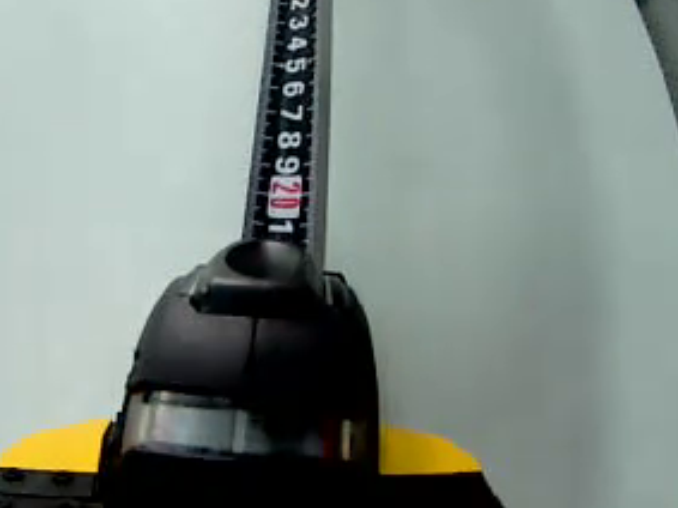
Please tell me the depth of the tape measure at x=245, y=454 as seen from the camera. -> 6.7 centimeters
Compared with point x=504, y=322, is point x=269, y=343 closer to the camera? -> yes
What is the distance between the camera and point x=125, y=200? -> 15.5 centimeters
Range to point x=513, y=291? -> 16.6 centimeters
Depth reading at point x=525, y=478? -> 15.2 centimeters
